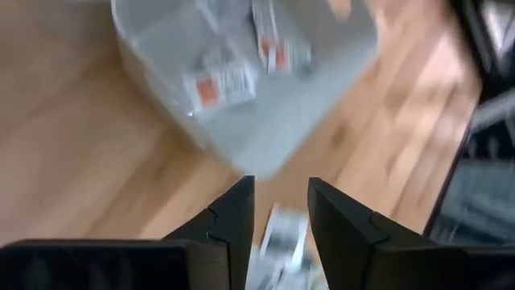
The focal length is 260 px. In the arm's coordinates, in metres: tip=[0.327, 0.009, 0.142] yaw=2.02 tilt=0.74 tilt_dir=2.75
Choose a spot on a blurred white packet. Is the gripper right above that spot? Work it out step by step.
Blurred white packet: at (281, 241)
Going straight down, the gripper lands at: (181, 185)
Error right in the picture ≈ 0.106 m
Error up in the picture ≈ -0.060 m
Picture right, in the arm's axes = (cos(yaw), sin(yaw)) = (cos(2.02), sin(2.02)) = (-0.434, 0.901)
Picture up, in the arm's axes = (-sin(yaw), cos(yaw)) = (-0.901, -0.434)
Move = error right × picture right + error up × picture up = 0.106 × (-0.434, 0.901) + (-0.060) × (-0.901, -0.434) = (0.008, 0.122) m
New position = tip + move = (0.327, 0.009) + (0.008, 0.122) = (0.335, 0.131) m
Length of the move = √(0.008² + 0.122²) = 0.122 m
Lined up (within 0.02 m)? 0.122 ≥ 0.02, so no
